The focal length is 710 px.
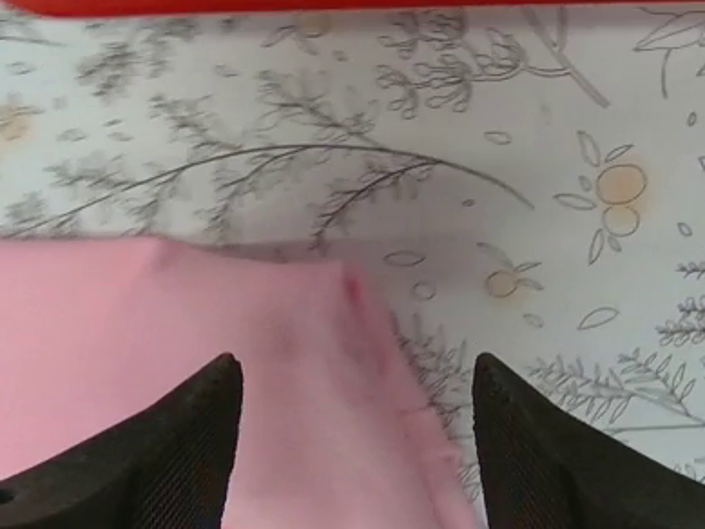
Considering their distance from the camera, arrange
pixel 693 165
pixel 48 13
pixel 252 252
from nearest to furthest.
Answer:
pixel 48 13, pixel 693 165, pixel 252 252

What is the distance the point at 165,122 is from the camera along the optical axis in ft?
0.67

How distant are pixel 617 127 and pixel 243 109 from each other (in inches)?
3.98

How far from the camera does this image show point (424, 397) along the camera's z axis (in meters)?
0.22

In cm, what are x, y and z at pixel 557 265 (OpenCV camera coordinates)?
(5.8, 0.0, 20.0)

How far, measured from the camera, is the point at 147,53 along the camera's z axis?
0.20m

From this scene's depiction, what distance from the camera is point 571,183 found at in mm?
193

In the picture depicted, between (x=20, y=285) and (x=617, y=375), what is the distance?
186mm

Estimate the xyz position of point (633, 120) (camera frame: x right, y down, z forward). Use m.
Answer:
(0.074, -0.038, 0.186)

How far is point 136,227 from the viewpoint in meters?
0.21

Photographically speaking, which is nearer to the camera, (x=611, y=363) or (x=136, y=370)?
(x=611, y=363)

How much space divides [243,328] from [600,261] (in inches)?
4.20

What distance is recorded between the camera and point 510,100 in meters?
0.19

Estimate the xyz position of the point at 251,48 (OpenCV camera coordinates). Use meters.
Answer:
(-0.028, -0.059, 0.195)

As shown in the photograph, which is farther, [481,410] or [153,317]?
[153,317]

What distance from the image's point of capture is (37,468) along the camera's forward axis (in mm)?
88

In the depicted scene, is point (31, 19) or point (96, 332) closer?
point (31, 19)

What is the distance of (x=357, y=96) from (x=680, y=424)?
135 mm

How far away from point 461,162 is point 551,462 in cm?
12.0

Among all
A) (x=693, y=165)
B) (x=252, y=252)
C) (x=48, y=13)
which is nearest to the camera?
(x=48, y=13)

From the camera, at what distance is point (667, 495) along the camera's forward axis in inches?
2.97

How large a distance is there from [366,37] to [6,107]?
0.11 m

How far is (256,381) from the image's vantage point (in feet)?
0.72
